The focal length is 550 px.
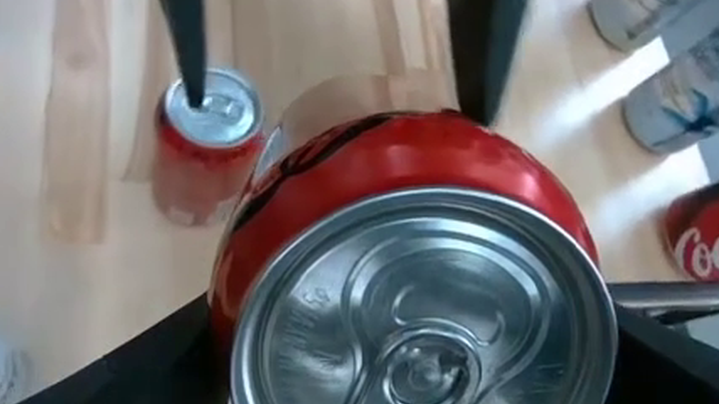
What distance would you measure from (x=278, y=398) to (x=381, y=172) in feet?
0.121

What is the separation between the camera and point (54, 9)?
431 millimetres

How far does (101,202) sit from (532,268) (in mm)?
372

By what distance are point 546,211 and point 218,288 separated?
1.99 inches

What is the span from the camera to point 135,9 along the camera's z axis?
1.499 feet

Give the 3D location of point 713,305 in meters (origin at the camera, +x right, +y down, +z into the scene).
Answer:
(0.219, 0.064, 0.335)

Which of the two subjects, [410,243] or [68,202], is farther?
[68,202]

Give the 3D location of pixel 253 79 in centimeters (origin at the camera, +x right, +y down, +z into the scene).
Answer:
(-9.1, -10.4, 47.2)

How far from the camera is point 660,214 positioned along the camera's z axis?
14.62 inches

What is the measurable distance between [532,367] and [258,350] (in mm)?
42

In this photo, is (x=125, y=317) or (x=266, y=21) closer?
(x=125, y=317)

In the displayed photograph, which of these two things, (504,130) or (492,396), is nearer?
(492,396)

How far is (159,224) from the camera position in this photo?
0.396m

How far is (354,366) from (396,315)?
0.010 meters

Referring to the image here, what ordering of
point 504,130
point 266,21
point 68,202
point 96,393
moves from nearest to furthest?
point 96,393
point 504,130
point 68,202
point 266,21

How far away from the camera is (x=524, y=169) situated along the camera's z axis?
0.082 meters

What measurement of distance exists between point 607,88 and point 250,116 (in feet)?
0.860

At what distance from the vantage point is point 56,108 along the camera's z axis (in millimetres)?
401

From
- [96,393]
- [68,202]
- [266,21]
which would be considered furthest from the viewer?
[266,21]

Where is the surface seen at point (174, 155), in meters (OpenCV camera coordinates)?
(-0.105, -0.026, 0.310)

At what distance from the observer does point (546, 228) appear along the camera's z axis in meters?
0.076

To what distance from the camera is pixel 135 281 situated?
376 mm

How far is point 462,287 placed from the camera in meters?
0.079
